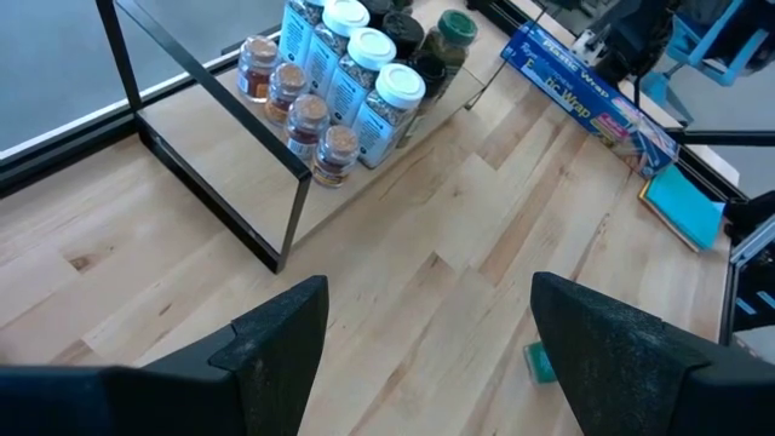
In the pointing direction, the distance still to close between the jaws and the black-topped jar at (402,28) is 33 centimeters.
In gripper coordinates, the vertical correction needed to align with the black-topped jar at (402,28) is 10 centimeters up.
